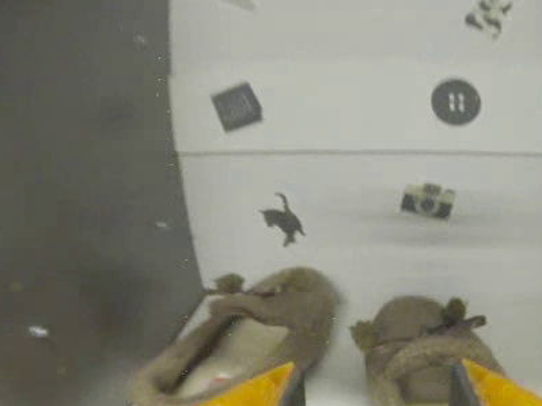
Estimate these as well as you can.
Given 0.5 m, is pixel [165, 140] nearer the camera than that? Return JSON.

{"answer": true}

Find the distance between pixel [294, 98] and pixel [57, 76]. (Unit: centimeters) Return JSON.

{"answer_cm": 17.4}

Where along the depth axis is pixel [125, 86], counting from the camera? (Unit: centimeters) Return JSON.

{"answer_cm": 27.9}

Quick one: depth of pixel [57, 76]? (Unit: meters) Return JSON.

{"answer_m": 0.217}

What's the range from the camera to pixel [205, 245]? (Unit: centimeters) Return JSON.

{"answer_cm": 37.9}

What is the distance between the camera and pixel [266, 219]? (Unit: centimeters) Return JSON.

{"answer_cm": 35.4}

